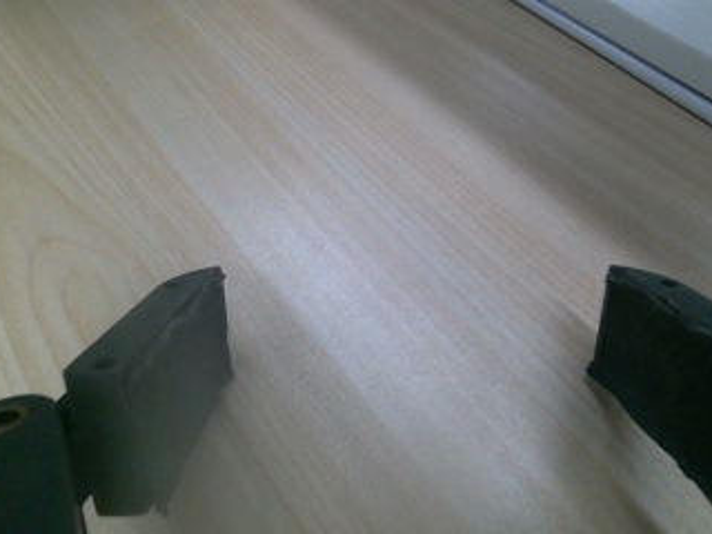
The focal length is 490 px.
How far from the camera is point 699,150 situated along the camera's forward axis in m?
0.13

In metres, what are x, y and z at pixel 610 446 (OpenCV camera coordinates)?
(0.050, 0.035, 0.092)

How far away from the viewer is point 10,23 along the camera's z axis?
0.538ft

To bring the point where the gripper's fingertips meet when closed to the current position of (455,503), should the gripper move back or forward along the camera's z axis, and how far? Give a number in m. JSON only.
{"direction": "back", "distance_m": 0.024}

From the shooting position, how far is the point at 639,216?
11.7 cm

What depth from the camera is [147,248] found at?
11.8 cm

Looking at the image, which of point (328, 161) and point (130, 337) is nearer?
point (130, 337)

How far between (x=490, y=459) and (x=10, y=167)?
0.463 ft

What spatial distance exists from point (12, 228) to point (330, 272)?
0.08 metres

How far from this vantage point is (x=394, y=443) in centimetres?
9.4

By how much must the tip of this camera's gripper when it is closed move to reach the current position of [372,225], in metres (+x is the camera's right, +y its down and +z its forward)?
(-0.008, -0.017, 0.007)

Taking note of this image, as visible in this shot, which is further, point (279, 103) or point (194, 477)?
point (279, 103)

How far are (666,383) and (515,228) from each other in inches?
2.31

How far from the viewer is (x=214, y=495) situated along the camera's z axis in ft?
0.30

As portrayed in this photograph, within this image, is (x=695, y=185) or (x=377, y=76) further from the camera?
(x=377, y=76)

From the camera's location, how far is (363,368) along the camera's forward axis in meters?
0.10

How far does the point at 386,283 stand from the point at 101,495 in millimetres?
67

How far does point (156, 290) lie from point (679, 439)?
0.08m

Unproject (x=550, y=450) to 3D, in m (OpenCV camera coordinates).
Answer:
(0.038, 0.036, 0.092)

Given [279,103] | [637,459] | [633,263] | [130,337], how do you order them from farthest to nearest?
[279,103] > [633,263] > [637,459] > [130,337]

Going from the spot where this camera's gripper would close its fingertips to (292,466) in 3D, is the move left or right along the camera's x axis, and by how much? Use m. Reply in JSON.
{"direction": "left", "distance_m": 0.024}

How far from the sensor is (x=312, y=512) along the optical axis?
0.292ft

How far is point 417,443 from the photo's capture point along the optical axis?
94 mm

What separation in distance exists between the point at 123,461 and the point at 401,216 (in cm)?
8.0

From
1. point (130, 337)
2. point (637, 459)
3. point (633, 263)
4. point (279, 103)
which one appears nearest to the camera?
point (130, 337)

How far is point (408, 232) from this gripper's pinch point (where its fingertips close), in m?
0.02

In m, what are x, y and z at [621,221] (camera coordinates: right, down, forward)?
(0.066, -0.011, 0.117)
